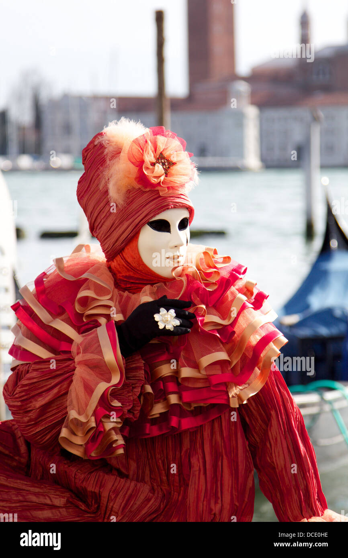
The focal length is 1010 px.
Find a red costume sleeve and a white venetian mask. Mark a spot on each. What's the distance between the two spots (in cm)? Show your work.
Red costume sleeve: pixel (282, 452), depth ≈ 262.4 cm
White venetian mask: pixel (164, 240), depth ≈ 261.6 cm
Difference across the image ≈ 62.6 cm
Depth difference = 262.4 - 261.6 = 0.8 cm
Distance = sqrt(difference across the image^2 + depth difference^2) = sqrt(62.6^2 + 0.8^2) = 62.6 cm
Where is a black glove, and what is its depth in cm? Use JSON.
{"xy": [149, 324], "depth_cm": 252.4}
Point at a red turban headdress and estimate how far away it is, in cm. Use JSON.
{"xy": [132, 181], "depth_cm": 259.6}
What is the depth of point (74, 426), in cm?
249.4
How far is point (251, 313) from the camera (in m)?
2.622
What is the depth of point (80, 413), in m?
2.486
